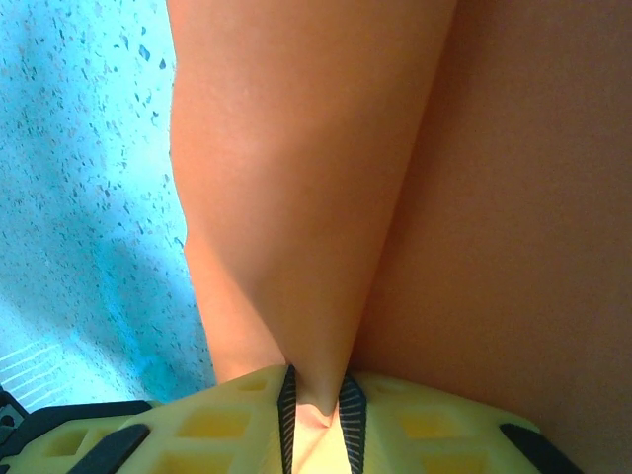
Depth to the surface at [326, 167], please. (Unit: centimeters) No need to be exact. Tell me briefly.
In camera coordinates, the surface at [326, 167] has a depth of 6cm.
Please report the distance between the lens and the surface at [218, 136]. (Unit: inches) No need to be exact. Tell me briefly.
Seen from the camera, the surface at [218, 136] lies at a depth of 3in.
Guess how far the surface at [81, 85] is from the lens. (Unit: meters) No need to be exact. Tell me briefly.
Seen from the camera, the surface at [81, 85] lies at a depth of 0.12m.
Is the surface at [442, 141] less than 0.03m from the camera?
No
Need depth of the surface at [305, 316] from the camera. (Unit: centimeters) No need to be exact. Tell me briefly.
In this image, the depth of the surface at [305, 316] is roughly 8cm.
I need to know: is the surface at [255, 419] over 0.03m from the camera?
Yes
